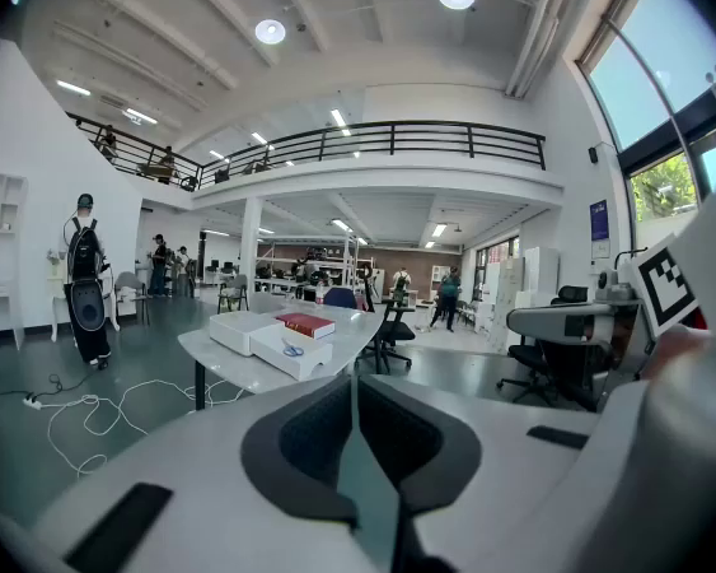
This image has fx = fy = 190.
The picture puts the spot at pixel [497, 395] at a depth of 1.6m.
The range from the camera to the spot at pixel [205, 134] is 3.4m.
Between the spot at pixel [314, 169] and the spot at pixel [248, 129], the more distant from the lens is the spot at pixel [248, 129].
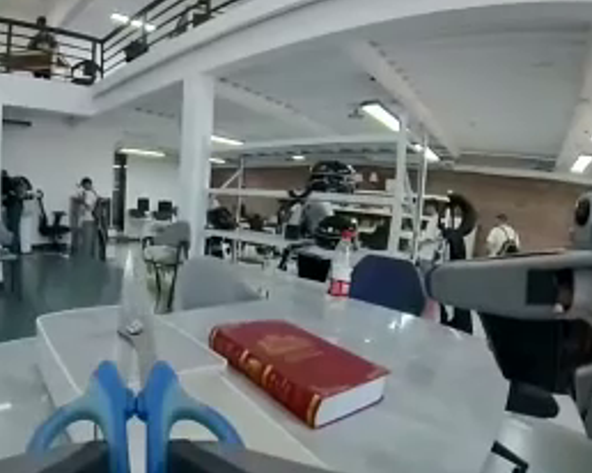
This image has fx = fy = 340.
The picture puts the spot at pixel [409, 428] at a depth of 0.5m.
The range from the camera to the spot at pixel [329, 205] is 3.1m.
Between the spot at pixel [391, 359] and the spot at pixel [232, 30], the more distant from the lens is the spot at pixel [232, 30].
